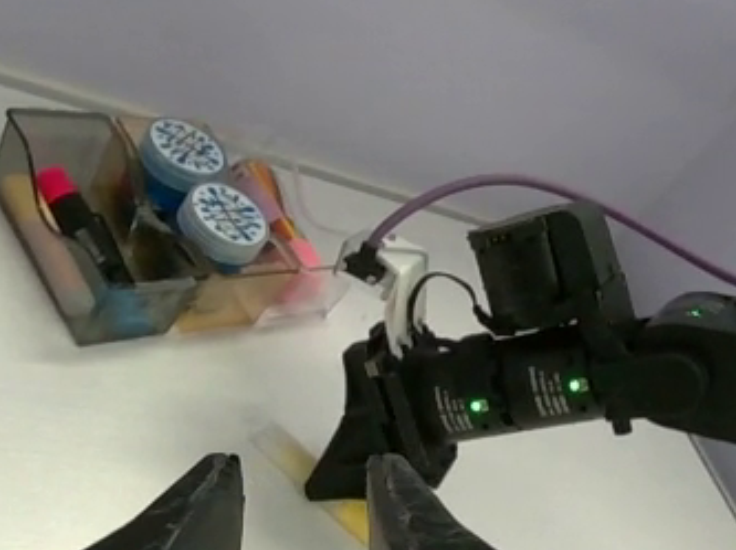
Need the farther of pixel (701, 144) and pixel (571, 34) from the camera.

Of pixel (701, 144) and pixel (571, 34), the one sitting further away is pixel (701, 144).

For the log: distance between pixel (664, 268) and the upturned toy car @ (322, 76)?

I don't see any upturned toy car in this image.

